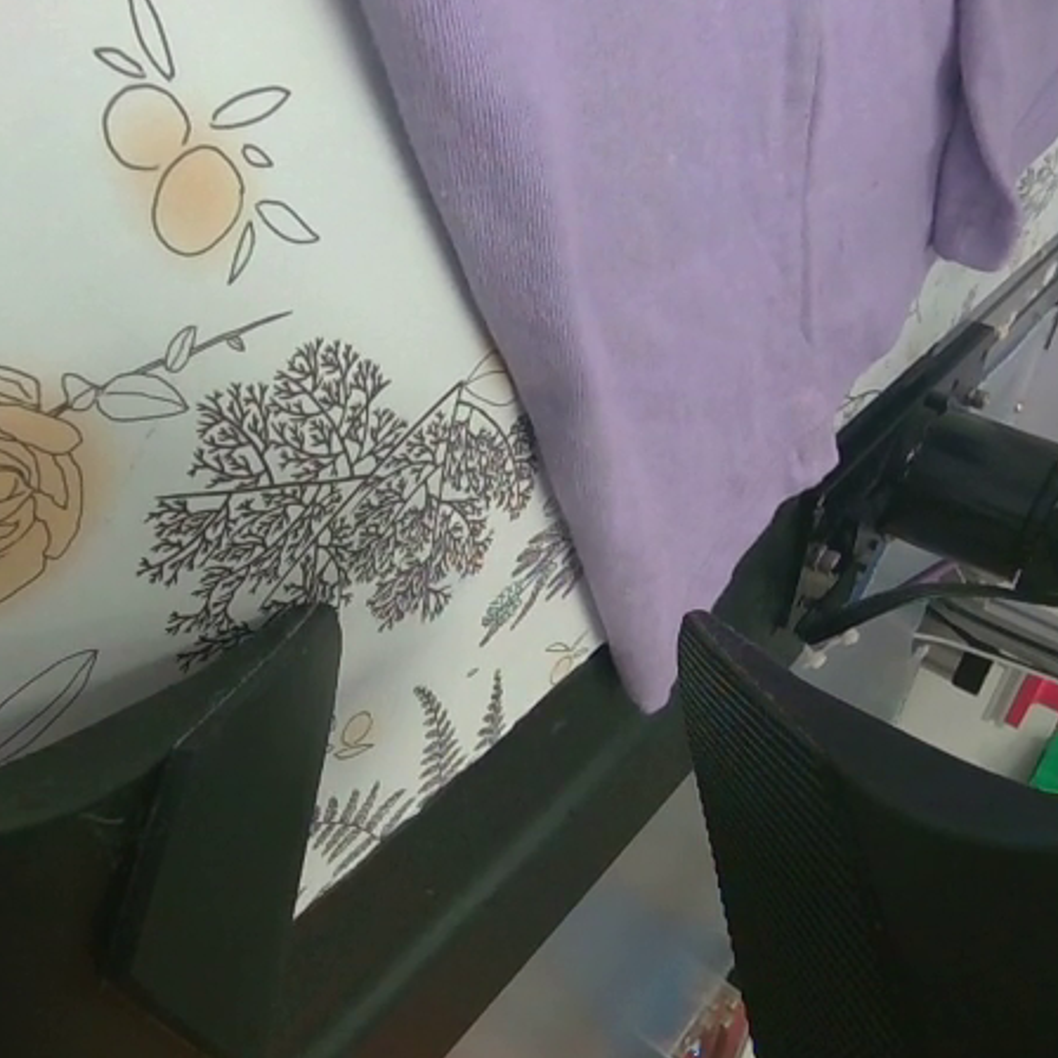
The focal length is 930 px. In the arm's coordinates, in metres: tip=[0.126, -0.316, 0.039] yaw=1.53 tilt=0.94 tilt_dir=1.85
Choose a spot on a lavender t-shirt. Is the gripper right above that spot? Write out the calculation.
Lavender t-shirt: at (702, 157)
Going straight down, the gripper lands at: (388, 570)
Offset right in the picture ≈ 0.086 m
Offset up in the picture ≈ 0.054 m
Picture right, in the arm's axes = (cos(yaw), sin(yaw)) = (cos(1.53), sin(1.53)) = (0.041, 0.999)
Picture up, in the arm's axes = (-sin(yaw), cos(yaw)) = (-0.999, 0.041)
Move = offset right * picture right + offset up * picture up = 0.086 * (0.041, 0.999) + 0.054 * (-0.999, 0.041) = (-0.050, 0.088) m
New position = tip + move = (0.126, -0.316) + (-0.050, 0.088) = (0.076, -0.228) m
Distance to move = sqrt((-0.050)^2 + 0.088^2) = 0.101 m
Lined up (within 0.02 m)? 0.101 >= 0.02, so no
